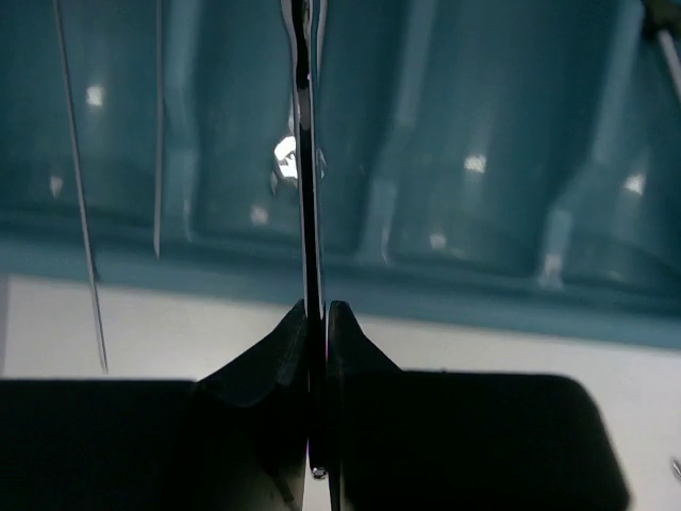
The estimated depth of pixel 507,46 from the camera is 29 cm.
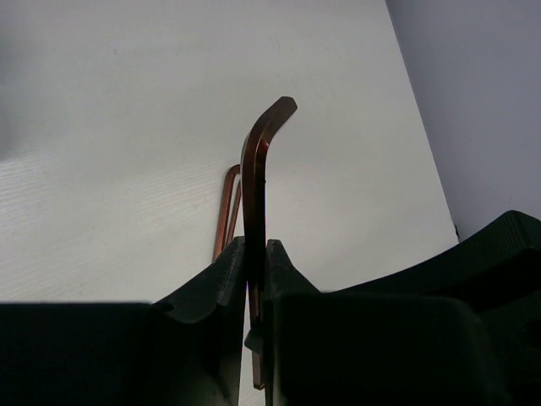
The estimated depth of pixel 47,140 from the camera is 30 cm.
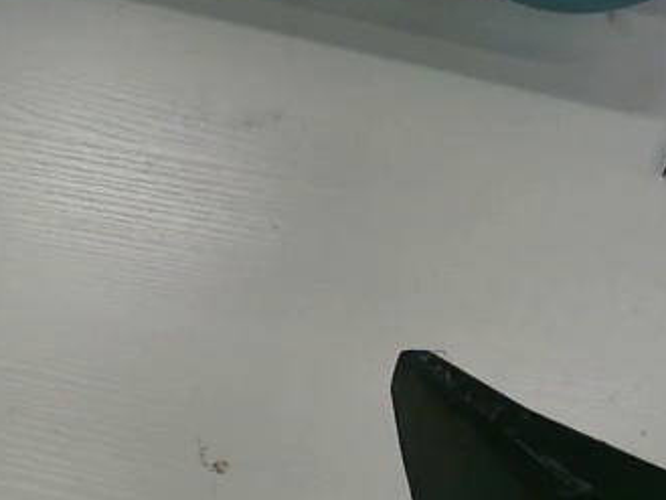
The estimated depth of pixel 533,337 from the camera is 45 cm.
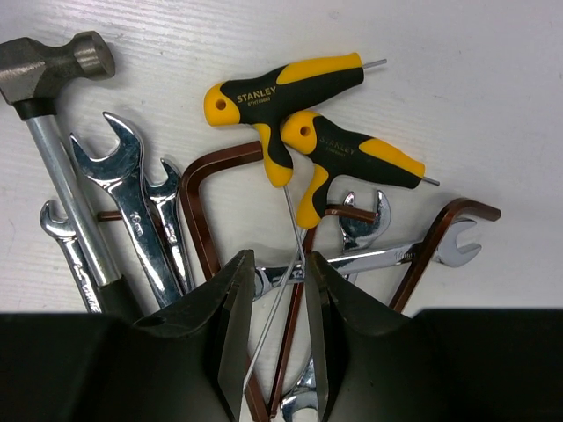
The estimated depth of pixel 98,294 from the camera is 18 cm.
